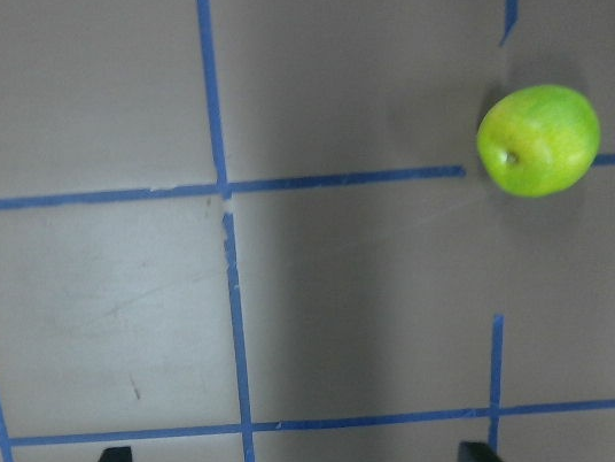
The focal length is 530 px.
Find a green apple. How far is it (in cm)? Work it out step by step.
Position in the image: (539, 135)
Edges: (522, 89), (556, 191)
Size in pixels = √((556 − 522)² + (191 − 89)²) = 108 px
True size ≈ 8.0 cm
Depth = focal length × true size ÷ size in pixels = 530 × 8.0 ÷ 108 = 39.3 cm
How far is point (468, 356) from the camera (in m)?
0.50
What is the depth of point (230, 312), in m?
0.49
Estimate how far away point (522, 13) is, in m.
0.42
